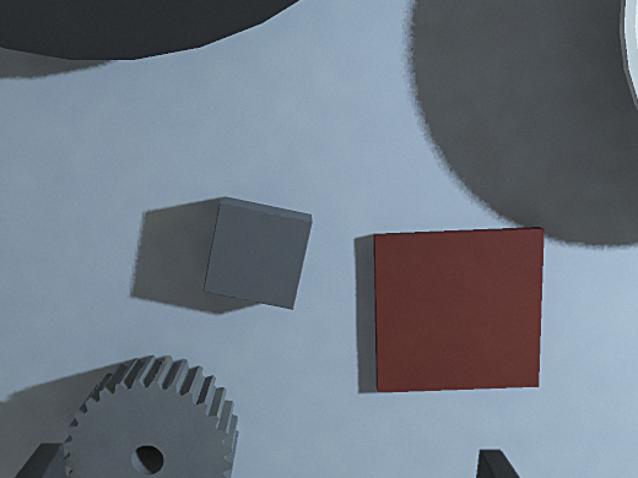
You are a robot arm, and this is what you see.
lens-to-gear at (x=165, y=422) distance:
0.200 m
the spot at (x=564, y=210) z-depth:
0.215 m
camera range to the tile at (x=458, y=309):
0.215 m
